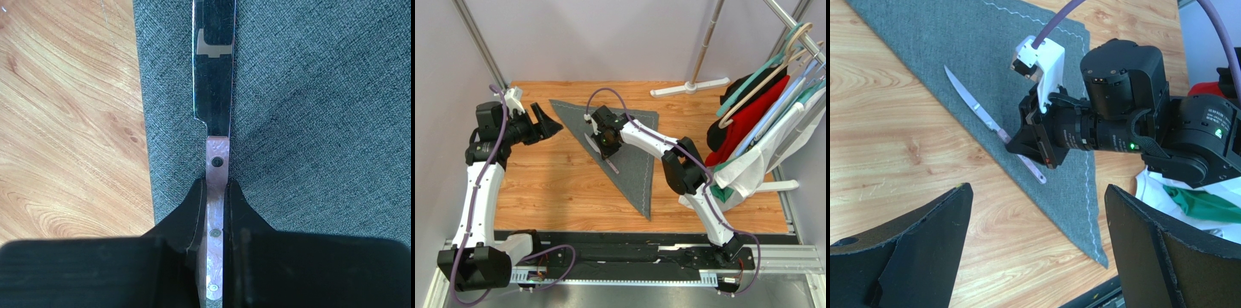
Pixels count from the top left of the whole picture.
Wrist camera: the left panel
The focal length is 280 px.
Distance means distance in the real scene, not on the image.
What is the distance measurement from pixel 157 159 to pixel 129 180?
3.0 centimetres

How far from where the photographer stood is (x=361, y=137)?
12.7 cm

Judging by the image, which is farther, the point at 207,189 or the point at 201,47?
the point at 207,189

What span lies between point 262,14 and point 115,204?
0.454 ft

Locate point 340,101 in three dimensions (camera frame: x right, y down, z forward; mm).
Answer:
(61, -24, 122)

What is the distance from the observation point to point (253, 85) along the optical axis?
5.01 inches

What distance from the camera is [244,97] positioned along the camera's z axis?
0.429 ft

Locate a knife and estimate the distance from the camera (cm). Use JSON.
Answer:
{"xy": [214, 77], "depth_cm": 12.4}

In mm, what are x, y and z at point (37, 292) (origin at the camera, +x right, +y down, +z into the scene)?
(-19, 15, 31)

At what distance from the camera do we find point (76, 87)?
0.148 meters

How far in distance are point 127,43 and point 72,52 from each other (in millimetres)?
31

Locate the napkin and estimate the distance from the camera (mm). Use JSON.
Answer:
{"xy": [343, 115], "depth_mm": 125}

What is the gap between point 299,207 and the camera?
0.493ft

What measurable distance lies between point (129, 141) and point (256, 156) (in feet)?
0.232

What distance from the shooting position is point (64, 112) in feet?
0.513

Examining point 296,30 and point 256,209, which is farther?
point 256,209

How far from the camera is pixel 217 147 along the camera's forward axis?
0.135m

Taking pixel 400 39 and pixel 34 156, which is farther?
pixel 34 156

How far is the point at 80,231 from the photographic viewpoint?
7.79 inches
